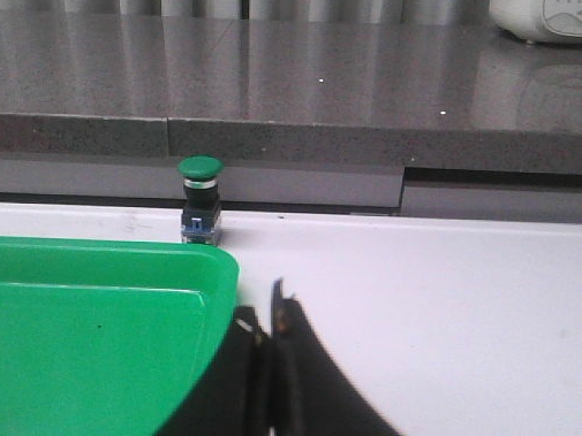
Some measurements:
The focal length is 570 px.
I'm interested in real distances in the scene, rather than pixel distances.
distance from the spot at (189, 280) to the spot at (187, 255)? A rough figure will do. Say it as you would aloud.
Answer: Two centimetres
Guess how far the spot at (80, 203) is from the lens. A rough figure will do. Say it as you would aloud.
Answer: Fifty-seven centimetres
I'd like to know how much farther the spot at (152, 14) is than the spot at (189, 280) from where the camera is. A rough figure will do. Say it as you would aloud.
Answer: Sixty-eight centimetres
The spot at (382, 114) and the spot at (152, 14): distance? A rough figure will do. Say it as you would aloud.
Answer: Seventy-four centimetres
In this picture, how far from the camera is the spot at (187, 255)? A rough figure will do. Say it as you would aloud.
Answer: Forty-three centimetres
